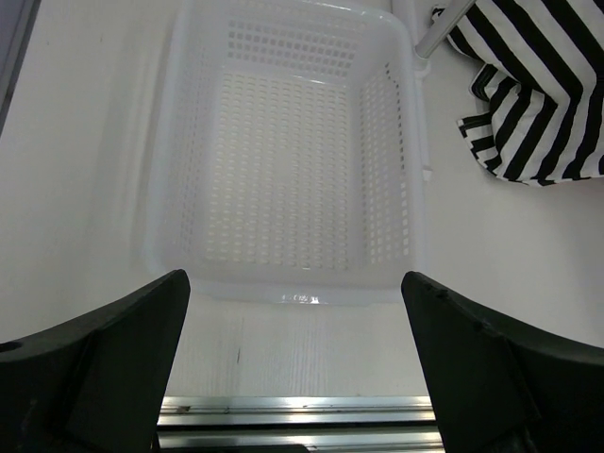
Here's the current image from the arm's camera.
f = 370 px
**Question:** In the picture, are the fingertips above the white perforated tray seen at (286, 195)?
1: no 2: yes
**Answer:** 1

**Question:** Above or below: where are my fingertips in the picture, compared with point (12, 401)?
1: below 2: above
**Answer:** 2

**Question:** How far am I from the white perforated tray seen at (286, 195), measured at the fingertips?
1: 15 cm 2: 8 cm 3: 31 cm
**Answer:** 3

